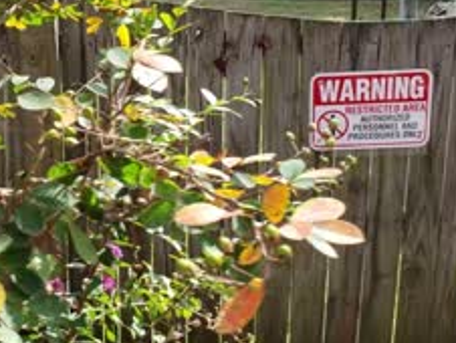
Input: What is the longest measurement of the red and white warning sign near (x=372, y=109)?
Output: 1.2 ft
